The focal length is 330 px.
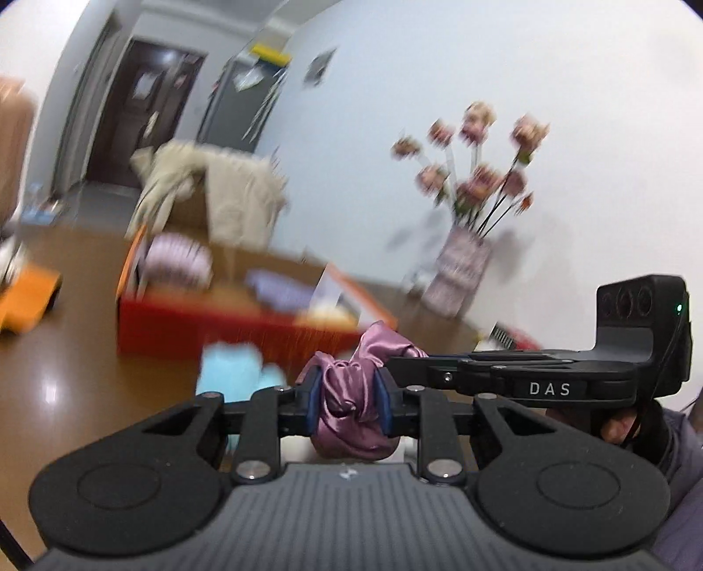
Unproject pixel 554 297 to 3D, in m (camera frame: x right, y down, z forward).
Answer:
(0.508, 0.011, 0.706)

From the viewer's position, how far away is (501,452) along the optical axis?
0.203 ft

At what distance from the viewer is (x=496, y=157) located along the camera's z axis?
2.856ft

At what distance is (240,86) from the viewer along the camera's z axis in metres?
2.409

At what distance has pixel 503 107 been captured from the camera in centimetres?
84.6

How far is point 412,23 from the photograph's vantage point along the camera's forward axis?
1.230 meters

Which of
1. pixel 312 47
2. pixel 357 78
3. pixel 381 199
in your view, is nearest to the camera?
pixel 381 199

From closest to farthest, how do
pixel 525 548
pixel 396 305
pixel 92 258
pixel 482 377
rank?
pixel 525 548 → pixel 482 377 → pixel 92 258 → pixel 396 305

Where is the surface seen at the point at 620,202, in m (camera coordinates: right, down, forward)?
(0.648, -0.217, 0.566)

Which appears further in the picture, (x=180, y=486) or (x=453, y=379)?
(x=453, y=379)

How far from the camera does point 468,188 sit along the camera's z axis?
0.721 m

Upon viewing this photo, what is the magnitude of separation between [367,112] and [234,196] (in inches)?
32.00

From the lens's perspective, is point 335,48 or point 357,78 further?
point 335,48

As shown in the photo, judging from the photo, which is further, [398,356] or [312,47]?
[312,47]

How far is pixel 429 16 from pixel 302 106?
3.971 feet

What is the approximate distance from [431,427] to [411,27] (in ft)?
6.000

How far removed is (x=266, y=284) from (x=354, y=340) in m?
0.174

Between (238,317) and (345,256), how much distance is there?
1.158 m

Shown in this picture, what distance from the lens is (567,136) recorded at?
0.676m

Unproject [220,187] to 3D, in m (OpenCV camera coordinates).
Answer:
(-0.459, -0.372, 1.053)

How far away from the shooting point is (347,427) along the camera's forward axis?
14.3 centimetres

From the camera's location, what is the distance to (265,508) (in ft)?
0.150

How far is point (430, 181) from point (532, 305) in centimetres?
41.1
